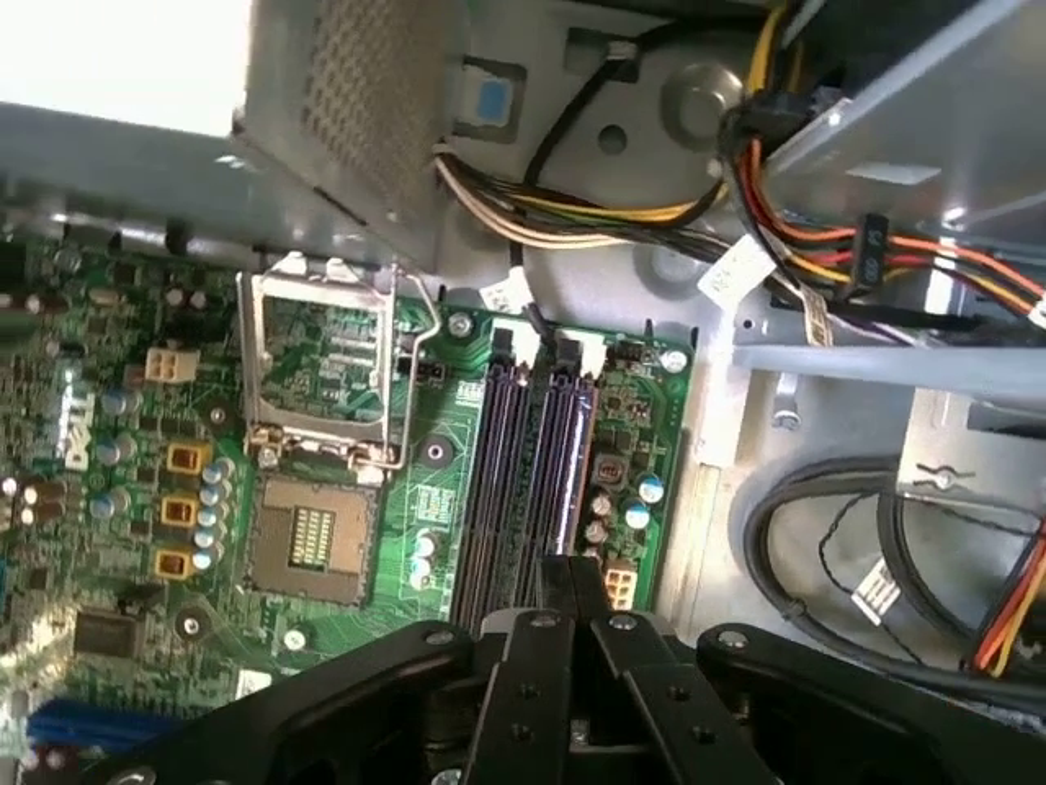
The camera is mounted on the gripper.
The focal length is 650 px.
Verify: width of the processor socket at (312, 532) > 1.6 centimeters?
Yes.
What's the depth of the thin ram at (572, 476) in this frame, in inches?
About 7.8 inches.
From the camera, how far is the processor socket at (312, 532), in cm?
About 22.1 centimeters.
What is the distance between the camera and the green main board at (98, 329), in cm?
About 21.5 centimeters.
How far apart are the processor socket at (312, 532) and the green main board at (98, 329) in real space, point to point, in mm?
About 99 millimeters.
